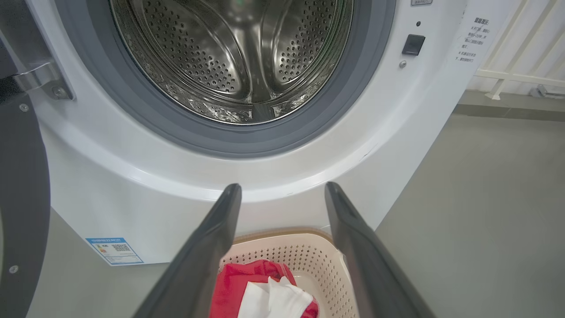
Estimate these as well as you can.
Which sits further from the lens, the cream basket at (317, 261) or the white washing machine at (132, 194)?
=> The cream basket
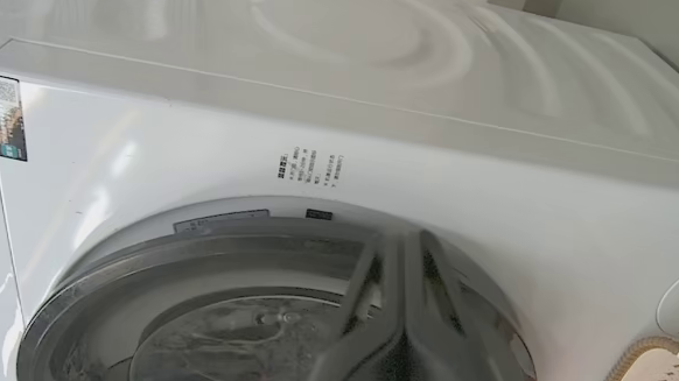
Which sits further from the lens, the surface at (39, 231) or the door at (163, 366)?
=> The door at (163, 366)
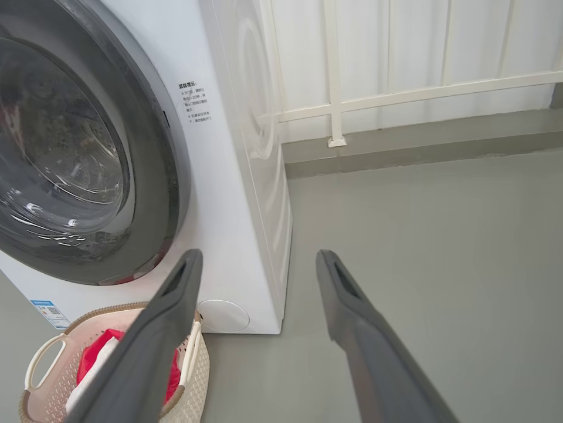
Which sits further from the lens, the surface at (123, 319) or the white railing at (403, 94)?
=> The white railing at (403, 94)
